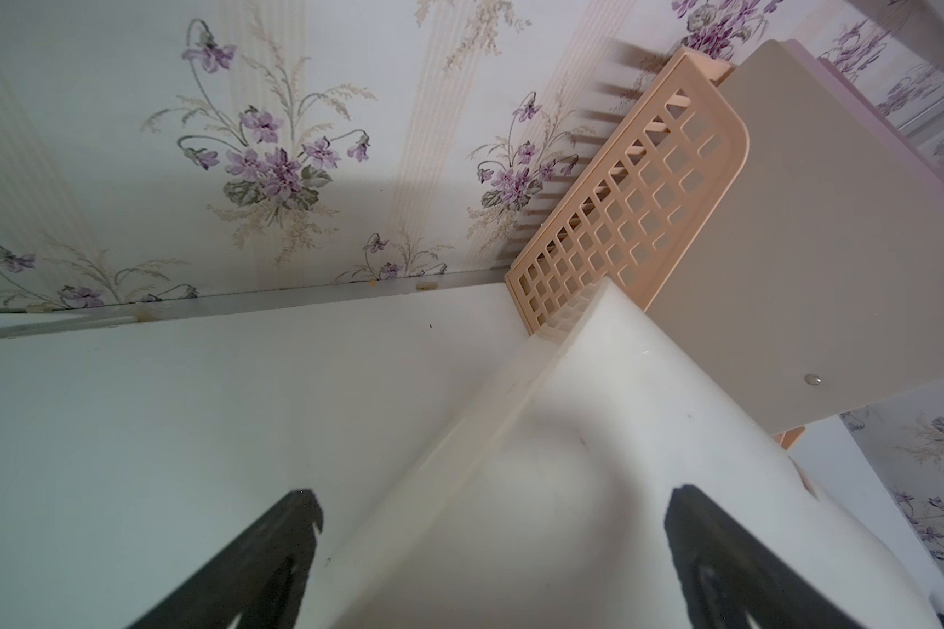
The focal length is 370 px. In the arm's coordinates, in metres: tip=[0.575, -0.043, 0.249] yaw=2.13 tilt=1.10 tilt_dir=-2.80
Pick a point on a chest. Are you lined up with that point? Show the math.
Chest: at (601, 425)
Going straight down, the gripper lands at: (367, 540)
Offset right in the image ≈ 0.038 m
Offset up in the image ≈ 0.023 m
Image right, in the arm's axes = (cos(yaw), sin(yaw)) = (cos(2.13), sin(2.13)) = (-0.531, 0.848)
Image up, in the arm's axes = (-sin(yaw), cos(yaw)) = (-0.848, -0.531)
Move = offset right · image right + offset up · image up = 0.038 · (-0.531, 0.848) + 0.023 · (-0.848, -0.531) = (-0.040, 0.020) m
Target = tip + move = (0.575, -0.043) + (-0.040, 0.020) = (0.535, -0.023) m
Length of the move = √((-0.040)² + 0.020²) = 0.045 m
Lined up (within 0.02 m)? 0.045 ≥ 0.02, so no
